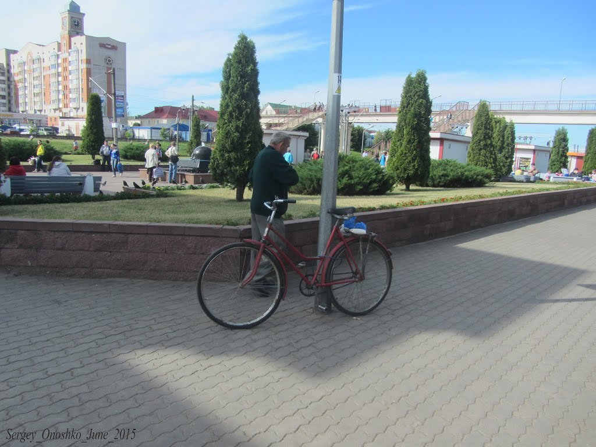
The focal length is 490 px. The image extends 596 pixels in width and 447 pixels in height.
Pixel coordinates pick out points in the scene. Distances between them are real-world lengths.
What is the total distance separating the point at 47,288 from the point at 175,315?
5.66ft

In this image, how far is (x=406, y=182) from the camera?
1684 cm

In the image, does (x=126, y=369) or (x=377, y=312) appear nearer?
(x=126, y=369)

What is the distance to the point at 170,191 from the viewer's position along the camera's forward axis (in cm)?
1218

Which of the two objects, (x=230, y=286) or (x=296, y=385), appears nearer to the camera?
(x=296, y=385)

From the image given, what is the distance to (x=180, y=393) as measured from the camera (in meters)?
3.34

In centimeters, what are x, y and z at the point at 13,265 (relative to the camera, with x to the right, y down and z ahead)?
(-340, 51, 584)

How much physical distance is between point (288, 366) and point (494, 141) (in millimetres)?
28072

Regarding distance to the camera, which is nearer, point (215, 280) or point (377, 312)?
point (215, 280)

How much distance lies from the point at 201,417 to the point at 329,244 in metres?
2.20

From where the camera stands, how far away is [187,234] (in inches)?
224

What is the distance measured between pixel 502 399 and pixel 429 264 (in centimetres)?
415

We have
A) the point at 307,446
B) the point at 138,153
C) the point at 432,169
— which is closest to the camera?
the point at 307,446

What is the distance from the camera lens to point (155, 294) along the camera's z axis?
5.35 meters

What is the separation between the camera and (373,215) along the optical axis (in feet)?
26.0

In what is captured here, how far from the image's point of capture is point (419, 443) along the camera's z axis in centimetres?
292

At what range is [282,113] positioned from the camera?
6188cm

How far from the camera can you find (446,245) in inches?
365

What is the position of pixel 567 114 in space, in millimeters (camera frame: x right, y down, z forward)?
(25049, -10079, 45312)

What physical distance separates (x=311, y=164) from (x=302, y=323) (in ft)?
30.2

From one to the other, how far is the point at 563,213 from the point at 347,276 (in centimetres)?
1492

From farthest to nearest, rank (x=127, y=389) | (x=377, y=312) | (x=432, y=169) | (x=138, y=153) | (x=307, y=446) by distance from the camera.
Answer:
(x=138, y=153)
(x=432, y=169)
(x=377, y=312)
(x=127, y=389)
(x=307, y=446)

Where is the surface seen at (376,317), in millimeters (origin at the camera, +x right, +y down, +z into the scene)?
(811, 974, 5055)
